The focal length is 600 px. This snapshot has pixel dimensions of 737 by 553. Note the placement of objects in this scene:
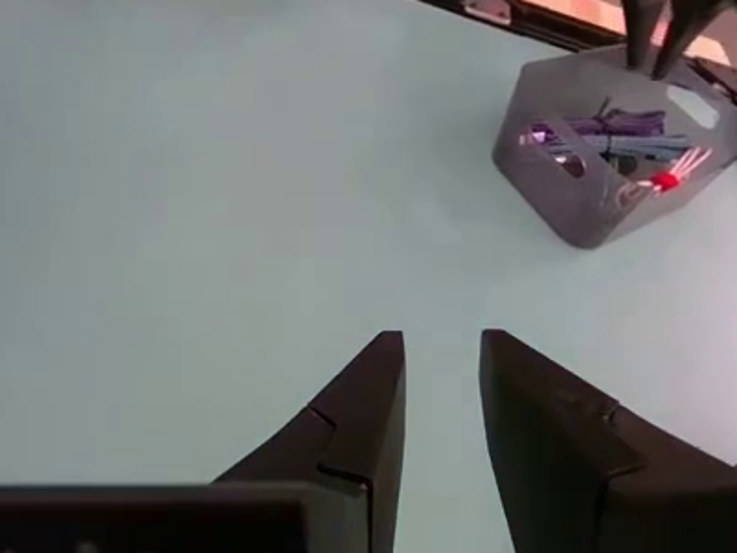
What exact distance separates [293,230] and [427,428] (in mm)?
156

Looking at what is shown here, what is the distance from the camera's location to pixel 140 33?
1.562ft

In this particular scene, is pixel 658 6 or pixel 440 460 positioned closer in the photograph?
pixel 440 460

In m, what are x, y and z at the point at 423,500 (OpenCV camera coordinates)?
(0.029, 0.116, 0.312)

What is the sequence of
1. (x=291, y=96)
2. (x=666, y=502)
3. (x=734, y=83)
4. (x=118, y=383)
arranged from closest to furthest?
1. (x=666, y=502)
2. (x=118, y=383)
3. (x=291, y=96)
4. (x=734, y=83)

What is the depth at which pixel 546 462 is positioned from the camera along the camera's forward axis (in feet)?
0.246

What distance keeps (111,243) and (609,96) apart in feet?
1.476

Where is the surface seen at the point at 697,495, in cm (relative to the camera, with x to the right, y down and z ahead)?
(2.6, 1.8, 4.7)

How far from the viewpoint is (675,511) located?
4.9 cm

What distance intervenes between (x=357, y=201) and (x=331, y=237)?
0.041 meters

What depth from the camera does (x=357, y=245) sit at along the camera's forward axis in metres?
0.406

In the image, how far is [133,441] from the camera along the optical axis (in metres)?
0.298

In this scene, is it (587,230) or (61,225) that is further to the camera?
(587,230)

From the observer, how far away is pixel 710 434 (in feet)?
1.245

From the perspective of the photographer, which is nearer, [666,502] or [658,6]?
[666,502]

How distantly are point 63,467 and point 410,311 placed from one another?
20.6 centimetres

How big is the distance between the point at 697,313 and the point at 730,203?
16.4cm

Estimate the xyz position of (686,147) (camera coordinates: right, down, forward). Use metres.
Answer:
(0.276, -0.111, 0.498)

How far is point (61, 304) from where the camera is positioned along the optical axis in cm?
33.1

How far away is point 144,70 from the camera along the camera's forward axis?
0.453m

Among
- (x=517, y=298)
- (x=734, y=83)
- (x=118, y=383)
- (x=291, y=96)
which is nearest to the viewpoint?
(x=118, y=383)

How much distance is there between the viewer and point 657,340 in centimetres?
41.8

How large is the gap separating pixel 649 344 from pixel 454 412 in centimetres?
16.6
